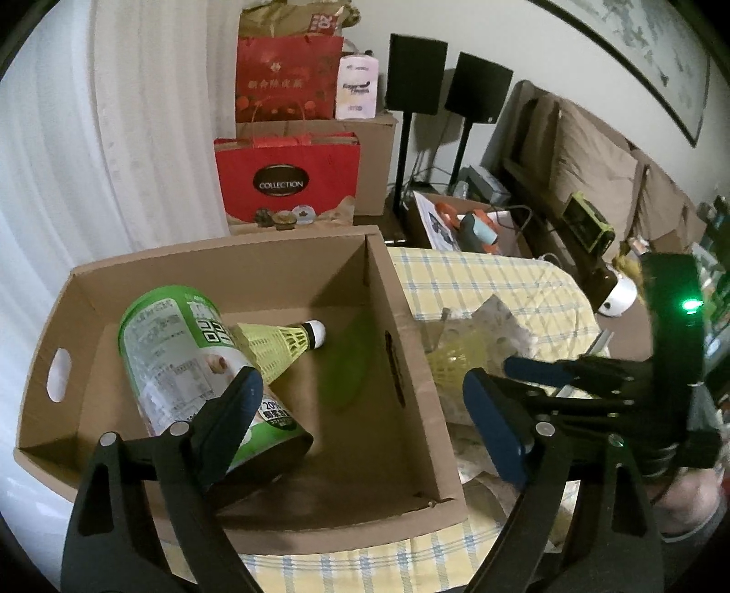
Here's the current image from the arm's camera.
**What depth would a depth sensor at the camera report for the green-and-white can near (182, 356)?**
about 14.2 cm

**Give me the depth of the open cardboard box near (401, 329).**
about 18.1 cm

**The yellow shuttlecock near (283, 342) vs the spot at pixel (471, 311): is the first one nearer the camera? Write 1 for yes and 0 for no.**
1

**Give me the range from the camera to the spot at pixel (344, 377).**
about 24.7 cm

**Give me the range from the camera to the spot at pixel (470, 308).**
about 32.6 cm

